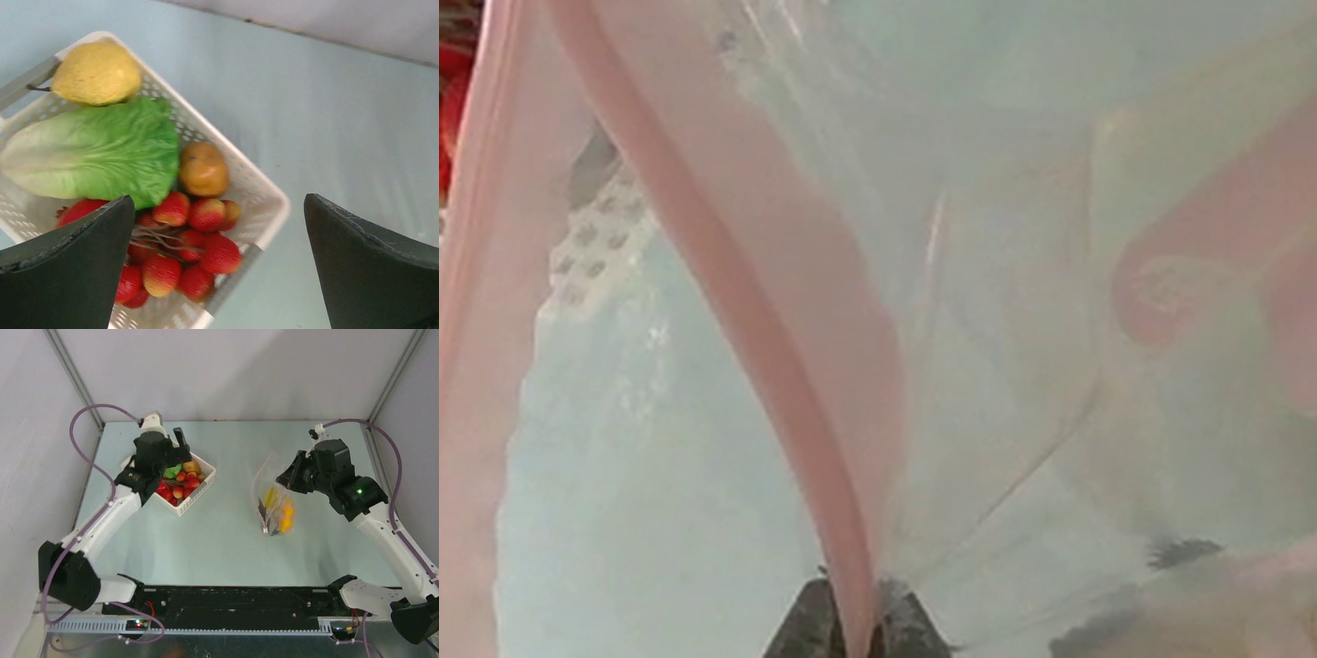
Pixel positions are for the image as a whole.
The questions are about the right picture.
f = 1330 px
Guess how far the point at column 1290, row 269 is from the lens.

Close to 34.1 centimeters.

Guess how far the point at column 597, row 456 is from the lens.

Close to 52.9 centimeters.

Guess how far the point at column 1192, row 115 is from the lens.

Close to 39.7 centimeters.

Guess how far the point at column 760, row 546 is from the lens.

Close to 48.1 centimeters.

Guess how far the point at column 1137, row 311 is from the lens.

Close to 36.2 centimeters.

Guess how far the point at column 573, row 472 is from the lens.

Close to 53.5 centimeters.

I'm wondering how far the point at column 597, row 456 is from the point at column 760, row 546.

Just about 8.9 centimeters.

